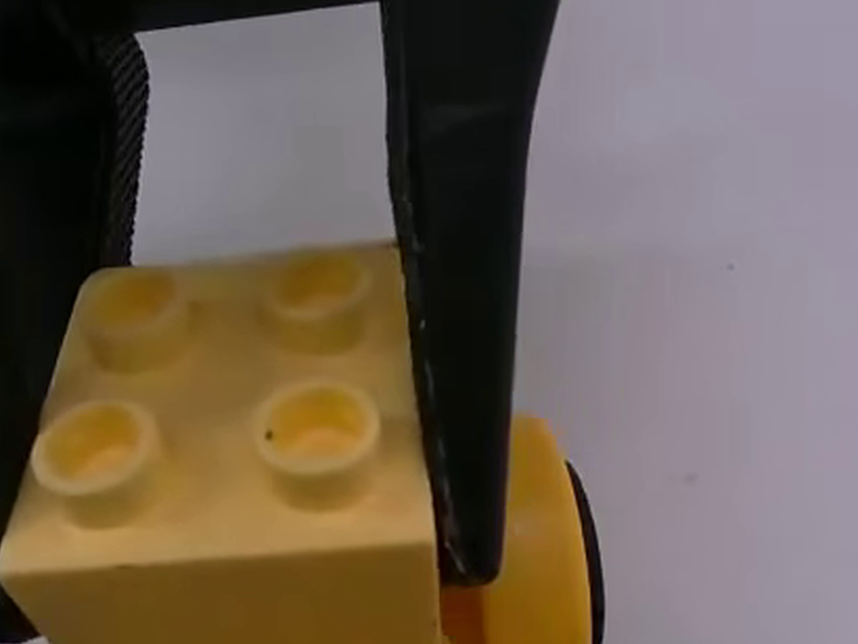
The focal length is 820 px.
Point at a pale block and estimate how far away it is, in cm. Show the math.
Pixel: (235, 596)
Edges: (24, 485), (421, 452)
Apparent span = sqrt((421 - 24)^2 + (485 - 452)^2) = 398 px
True span: about 3.2 cm
Distance = focal length * true span / apparent span = 820 * 3.2 / 398 = 6.6 cm
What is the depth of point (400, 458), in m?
0.07
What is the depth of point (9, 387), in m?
0.06
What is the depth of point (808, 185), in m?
0.17
